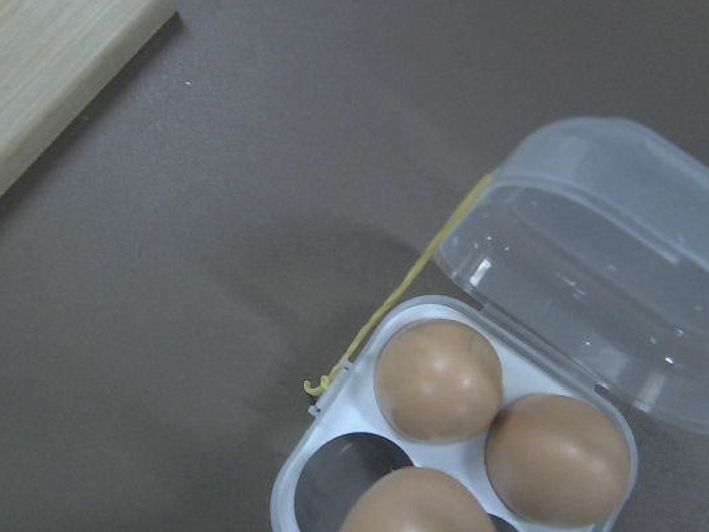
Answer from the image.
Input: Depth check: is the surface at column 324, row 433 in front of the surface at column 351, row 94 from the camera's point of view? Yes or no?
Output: Yes
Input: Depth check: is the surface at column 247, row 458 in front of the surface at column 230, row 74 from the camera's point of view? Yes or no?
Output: Yes
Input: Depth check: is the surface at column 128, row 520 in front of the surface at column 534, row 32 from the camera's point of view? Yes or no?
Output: Yes
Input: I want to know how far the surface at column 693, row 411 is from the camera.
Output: 19.2 centimeters
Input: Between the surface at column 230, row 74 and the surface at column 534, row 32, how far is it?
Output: 14.2 centimeters
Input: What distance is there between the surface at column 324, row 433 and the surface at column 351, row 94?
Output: 14.6 centimeters
